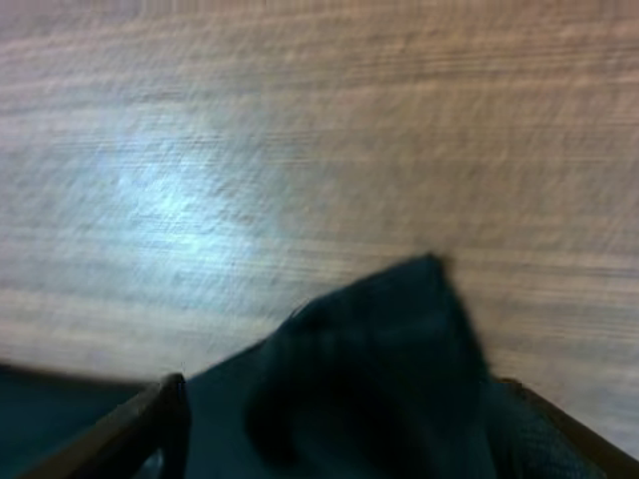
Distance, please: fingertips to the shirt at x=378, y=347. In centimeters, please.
3

